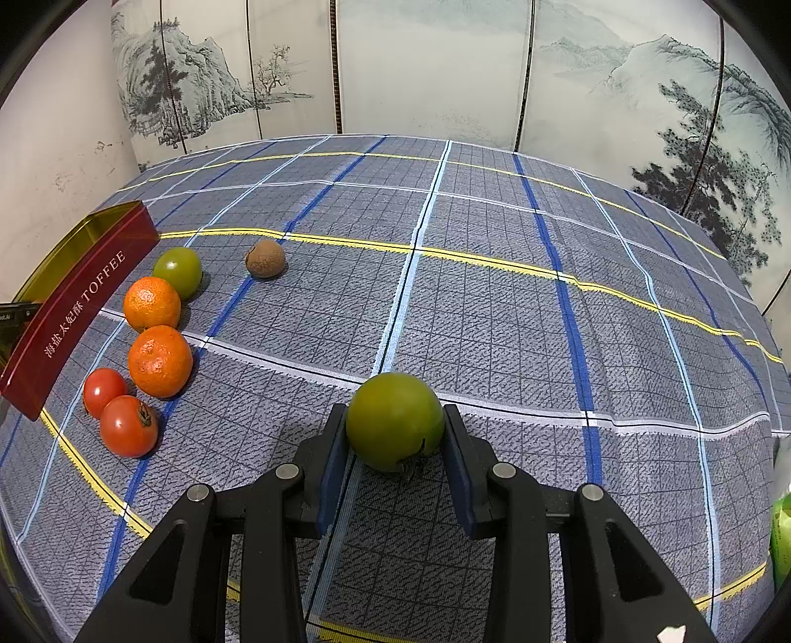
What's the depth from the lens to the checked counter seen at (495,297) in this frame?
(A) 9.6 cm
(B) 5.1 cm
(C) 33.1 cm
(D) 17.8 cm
D
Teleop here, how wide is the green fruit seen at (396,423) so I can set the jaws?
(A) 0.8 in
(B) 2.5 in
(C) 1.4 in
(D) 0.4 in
C
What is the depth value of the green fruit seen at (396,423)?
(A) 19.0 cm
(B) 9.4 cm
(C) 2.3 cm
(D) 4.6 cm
B
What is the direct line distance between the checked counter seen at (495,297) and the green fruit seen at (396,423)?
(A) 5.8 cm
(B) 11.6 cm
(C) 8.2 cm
B
